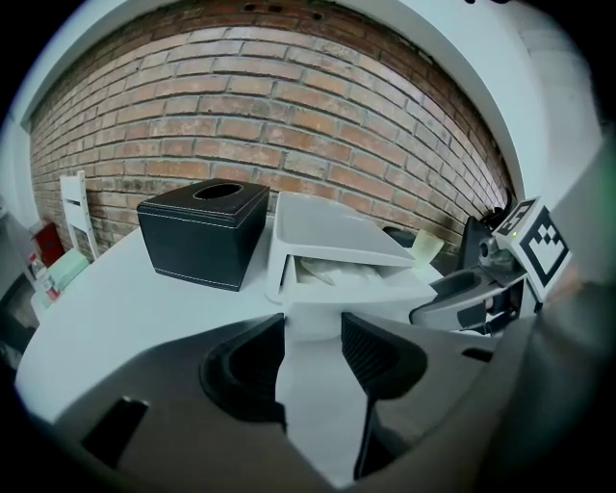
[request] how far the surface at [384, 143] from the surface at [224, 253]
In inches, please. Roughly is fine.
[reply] About 19 in, straight-line.
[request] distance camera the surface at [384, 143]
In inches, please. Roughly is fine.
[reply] 14 in or so.
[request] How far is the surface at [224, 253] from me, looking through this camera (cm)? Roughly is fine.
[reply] 13 cm from the camera.
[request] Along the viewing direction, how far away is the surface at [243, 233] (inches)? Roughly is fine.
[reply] Maybe 6 in.
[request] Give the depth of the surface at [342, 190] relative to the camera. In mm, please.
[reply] 400 mm or so.
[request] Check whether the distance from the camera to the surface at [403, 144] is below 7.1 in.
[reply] no
